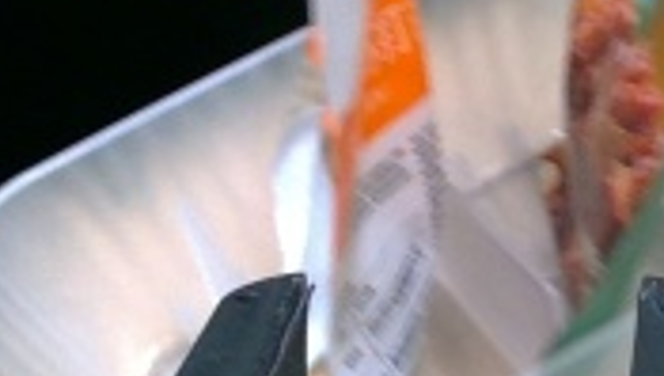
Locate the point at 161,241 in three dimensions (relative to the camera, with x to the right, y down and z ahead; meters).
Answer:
(-0.063, 0.021, 0.313)

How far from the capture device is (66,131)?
3.274 ft

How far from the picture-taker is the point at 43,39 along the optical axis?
94.0 cm

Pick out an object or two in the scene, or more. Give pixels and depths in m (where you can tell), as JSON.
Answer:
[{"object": "bin", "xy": [77, 260], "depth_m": 0.301}, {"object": "white pouch", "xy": [377, 108]}, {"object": "green pouch", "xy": [650, 9], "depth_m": 0.211}]

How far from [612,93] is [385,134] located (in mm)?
63

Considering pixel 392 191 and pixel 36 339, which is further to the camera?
pixel 36 339

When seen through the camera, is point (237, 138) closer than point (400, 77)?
No

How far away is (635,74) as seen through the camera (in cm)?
20.9

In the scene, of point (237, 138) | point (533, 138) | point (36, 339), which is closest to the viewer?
point (36, 339)

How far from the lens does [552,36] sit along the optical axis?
0.326 meters

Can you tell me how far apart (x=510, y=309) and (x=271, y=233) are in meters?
0.098

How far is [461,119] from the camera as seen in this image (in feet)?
1.110

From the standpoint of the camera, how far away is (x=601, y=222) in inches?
9.06

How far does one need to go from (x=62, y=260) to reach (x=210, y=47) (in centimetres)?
72.9

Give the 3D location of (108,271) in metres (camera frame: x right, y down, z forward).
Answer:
(-0.082, 0.031, 0.310)

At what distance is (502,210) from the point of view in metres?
0.333

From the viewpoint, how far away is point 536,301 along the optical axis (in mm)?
294

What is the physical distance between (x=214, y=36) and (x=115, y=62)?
11.6 cm
